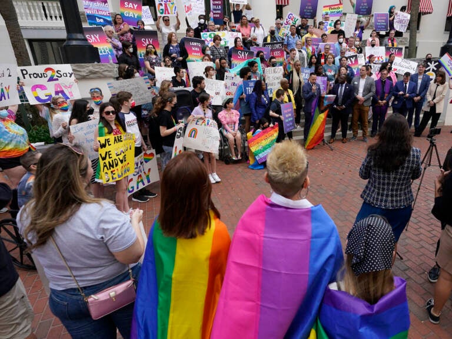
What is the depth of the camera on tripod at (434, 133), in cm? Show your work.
Endpoints: (427, 136), (441, 129)
Real span ~ 25.1 cm
Span in the image = sqrt((441 - 427)**2 + (136 - 129)**2) = 16 px
Focal length ~ 280 px
Depth = focal length * real span / span in the image = 280 * 25.1 / 16 = 439.2 cm
